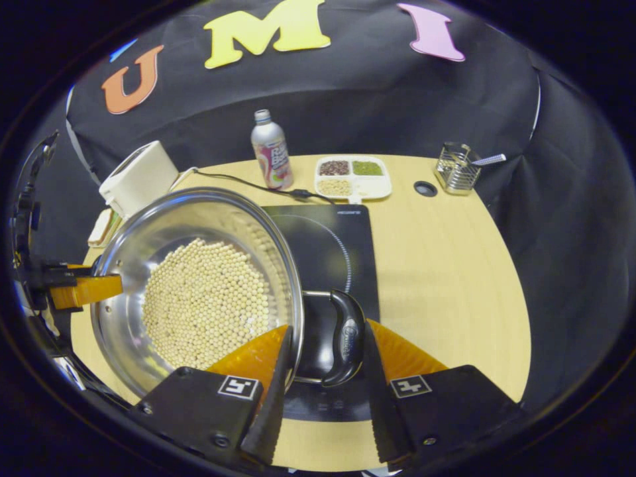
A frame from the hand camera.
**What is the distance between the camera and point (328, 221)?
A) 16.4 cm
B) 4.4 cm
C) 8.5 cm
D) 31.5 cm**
D) 31.5 cm

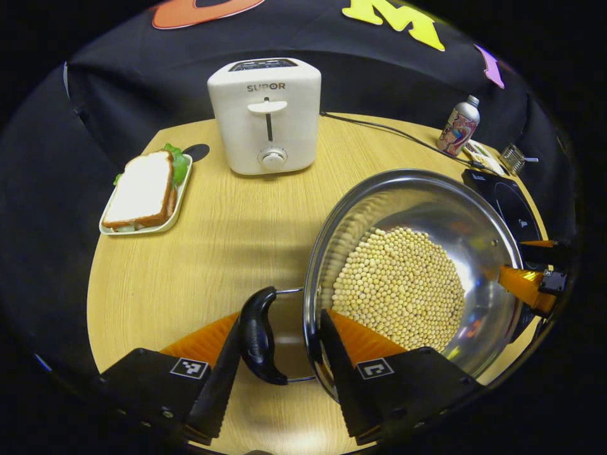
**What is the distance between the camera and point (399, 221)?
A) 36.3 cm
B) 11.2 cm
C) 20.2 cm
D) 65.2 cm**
C) 20.2 cm

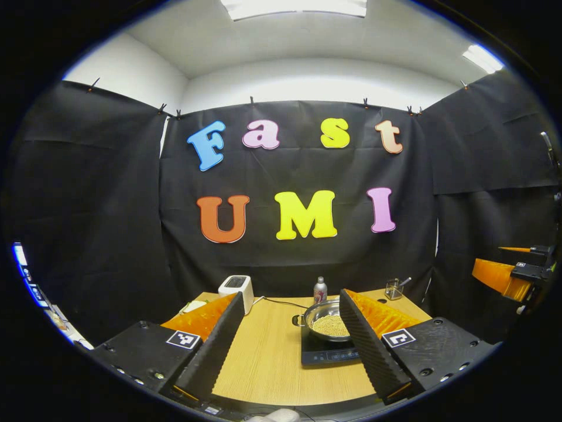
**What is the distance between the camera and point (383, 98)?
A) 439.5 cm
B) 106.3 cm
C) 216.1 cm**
B) 106.3 cm

